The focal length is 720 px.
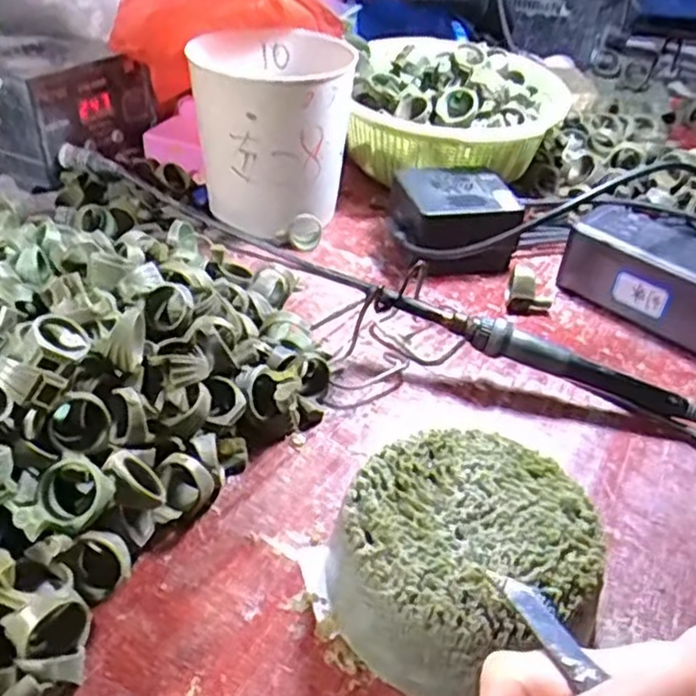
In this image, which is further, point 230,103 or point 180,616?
point 230,103

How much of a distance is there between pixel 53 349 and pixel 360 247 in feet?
0.910

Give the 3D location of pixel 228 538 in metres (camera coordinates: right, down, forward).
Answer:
(-0.053, 0.085, 0.319)

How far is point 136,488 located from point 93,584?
4.1 centimetres

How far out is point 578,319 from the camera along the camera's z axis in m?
0.473

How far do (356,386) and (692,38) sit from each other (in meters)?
0.798

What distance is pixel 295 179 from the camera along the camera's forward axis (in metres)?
0.495

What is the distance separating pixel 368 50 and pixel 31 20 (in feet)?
0.919

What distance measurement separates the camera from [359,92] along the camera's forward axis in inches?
23.01

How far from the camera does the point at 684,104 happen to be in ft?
2.511

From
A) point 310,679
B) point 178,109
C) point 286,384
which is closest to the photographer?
point 310,679

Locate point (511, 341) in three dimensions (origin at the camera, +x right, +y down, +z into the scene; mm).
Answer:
(91, -4, 397)

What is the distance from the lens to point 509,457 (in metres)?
0.306

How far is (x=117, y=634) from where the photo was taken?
27.9cm

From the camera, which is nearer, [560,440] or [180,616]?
[180,616]

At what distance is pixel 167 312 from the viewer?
0.380m

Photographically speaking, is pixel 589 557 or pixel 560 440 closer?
pixel 589 557

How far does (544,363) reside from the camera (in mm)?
398

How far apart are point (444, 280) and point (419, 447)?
216 mm

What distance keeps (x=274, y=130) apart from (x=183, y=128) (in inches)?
7.65

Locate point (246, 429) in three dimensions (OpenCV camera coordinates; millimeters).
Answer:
(-52, 41, 366)

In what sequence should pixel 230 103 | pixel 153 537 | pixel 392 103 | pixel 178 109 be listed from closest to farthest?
pixel 153 537, pixel 230 103, pixel 392 103, pixel 178 109

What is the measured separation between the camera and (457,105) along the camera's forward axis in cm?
54.6
